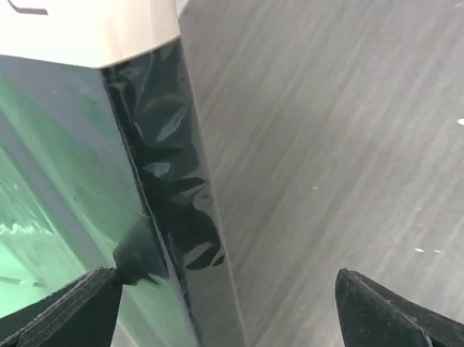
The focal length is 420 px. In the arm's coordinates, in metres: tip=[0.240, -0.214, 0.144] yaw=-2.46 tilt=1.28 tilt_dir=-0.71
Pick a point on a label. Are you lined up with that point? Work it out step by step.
Label: at (93, 18)
Where the gripper would land if it went straight down: (227, 280)
Offset right in the picture: about 0.026 m, after correcting for the viewing angle (in raw pixels, the point is left of the landing spot)
Offset up in the picture: about 0.028 m
Picture right, in the arm's axes = (cos(yaw), sin(yaw)) = (cos(-2.46), sin(-2.46)) = (-0.777, -0.630)
Picture up, in the arm's axes = (-sin(yaw), cos(yaw)) = (0.630, -0.777)
Move = offset right * picture right + offset up * picture up = 0.026 * (-0.777, -0.630) + 0.028 * (0.630, -0.777) = (-0.003, -0.038) m
Goal = tip + move = (0.240, -0.214) + (-0.003, -0.038) = (0.237, -0.252) m
Distance to move = sqrt((-0.003)^2 + (-0.038)^2) = 0.038 m
Lined up (within 0.02 m)? 0.038 >= 0.02, so no
